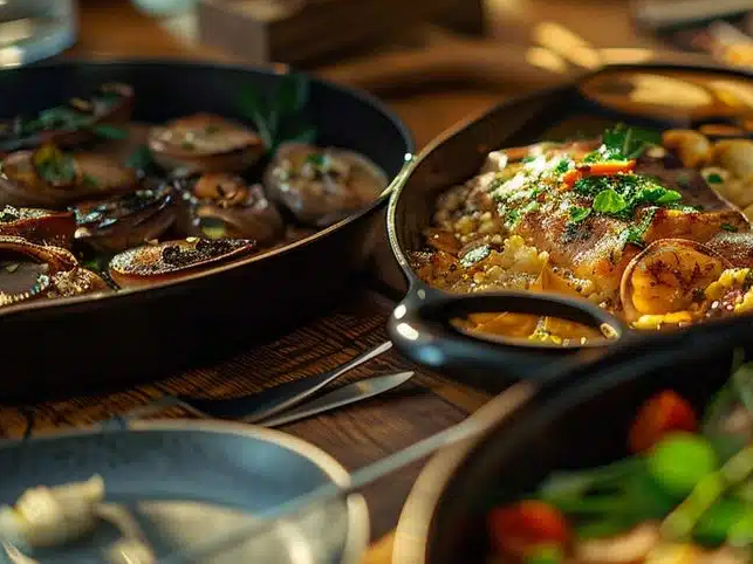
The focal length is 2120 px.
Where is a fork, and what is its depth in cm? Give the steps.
Location: (255, 400)
Opposite edges: (107, 423), (390, 346)
Size in the image = √((390 − 107)² + (423 − 346)²) = 293 px
Physical size ≈ 10.8 cm
Depth = focal length × physical size / size in the image = 2120 × 10.8 / 293 = 78.1 cm
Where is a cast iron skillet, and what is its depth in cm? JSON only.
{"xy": [572, 114], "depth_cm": 96.9}
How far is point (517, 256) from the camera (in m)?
0.84
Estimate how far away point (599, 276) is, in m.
0.82
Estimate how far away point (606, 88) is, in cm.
98.2
